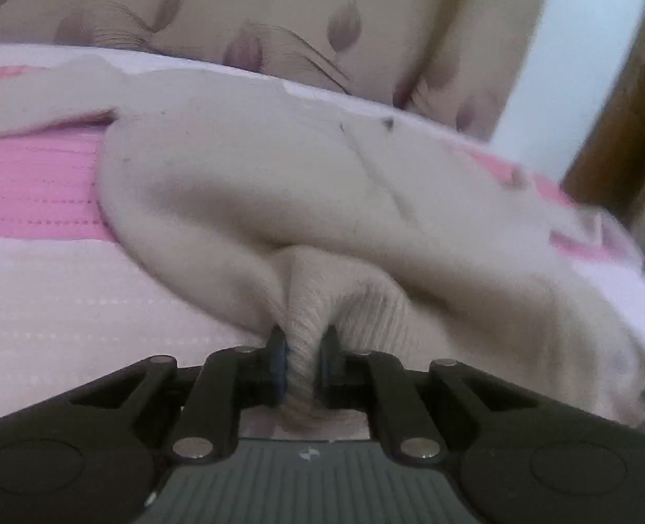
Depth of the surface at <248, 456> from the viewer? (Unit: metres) 0.062 metres.
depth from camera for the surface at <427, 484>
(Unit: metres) 0.055 metres.
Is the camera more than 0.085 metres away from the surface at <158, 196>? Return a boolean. True
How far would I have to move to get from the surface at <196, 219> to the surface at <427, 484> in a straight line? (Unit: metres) 0.170 metres.
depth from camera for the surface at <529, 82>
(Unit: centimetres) 67.1 centimetres.
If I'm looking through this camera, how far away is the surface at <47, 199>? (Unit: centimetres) 18.6 centimetres.
